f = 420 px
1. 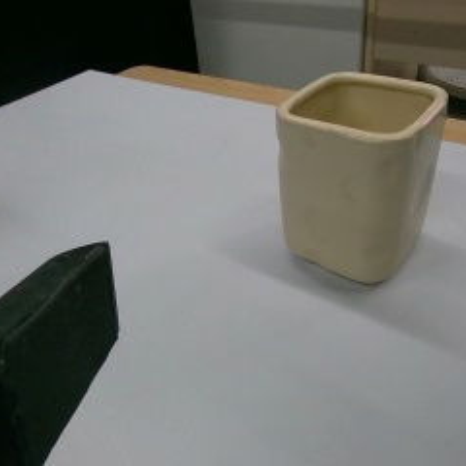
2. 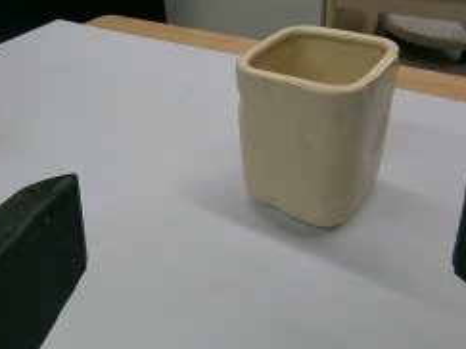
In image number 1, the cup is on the right.
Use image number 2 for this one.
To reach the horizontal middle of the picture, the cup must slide left.
